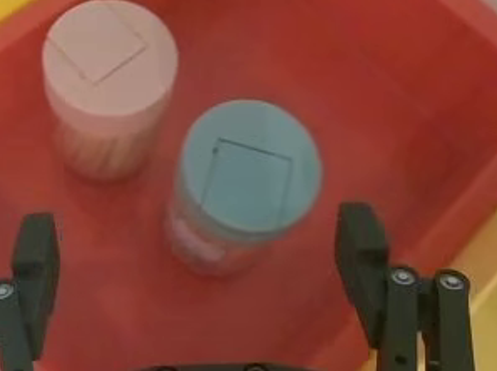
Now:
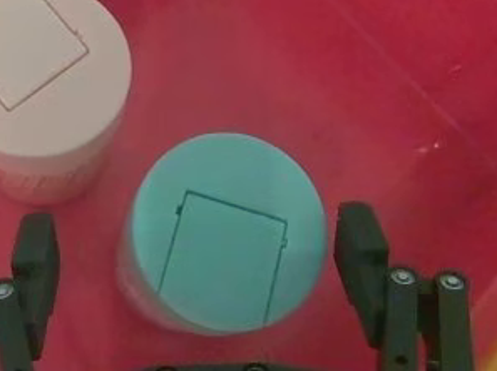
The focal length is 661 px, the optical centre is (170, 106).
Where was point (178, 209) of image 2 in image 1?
[213, 150]
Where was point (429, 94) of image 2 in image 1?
[407, 94]
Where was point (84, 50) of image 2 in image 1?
[144, 46]
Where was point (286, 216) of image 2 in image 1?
[292, 156]
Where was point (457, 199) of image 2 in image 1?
[434, 175]
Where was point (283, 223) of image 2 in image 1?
[290, 160]
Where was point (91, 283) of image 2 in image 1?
[144, 240]
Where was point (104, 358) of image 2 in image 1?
[156, 298]
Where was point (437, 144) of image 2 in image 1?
[416, 134]
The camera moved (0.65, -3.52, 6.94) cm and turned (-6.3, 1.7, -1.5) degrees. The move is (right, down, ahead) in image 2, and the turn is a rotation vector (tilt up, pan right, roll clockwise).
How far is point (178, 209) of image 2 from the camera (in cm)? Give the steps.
Same point in image 1: (213, 150)
Lens distortion: small
Without the rotation = (213, 150) rotated by (6.3, -1.7, 1.5) degrees = (193, 78)
Parallax in y = 78 - 209 = -131 px
Pixels from centre = 78 - 106 = -28 px
Depth = (focal length · move down - pixels from centre · move ahead) / parallax = (661 · (-3.52) - (-28) · 6.94) / (-131) = (-2326.72 - (-194.32)) / (-131) = -2132.4 / (-131) = 16.3 cm
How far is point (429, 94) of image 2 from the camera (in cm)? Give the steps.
Same point in image 1: (407, 94)
Lens distortion: small
Without the rotation = (407, 94) rotated by (6.3, -1.7, 1.5) degrees = (388, 27)
Parallax in y = 27 - 94 = -67 px
Pixels from centre = 27 - 106 = -79 px
Depth = (focal length · move down - pixels from centre · move ahead) / parallax = (661 · (-3.52) - (-79) · 6.94) / (-67) = (-2326.72 - (-548.26)) / (-67) = -1778.46 / (-67) = 26.5 cm
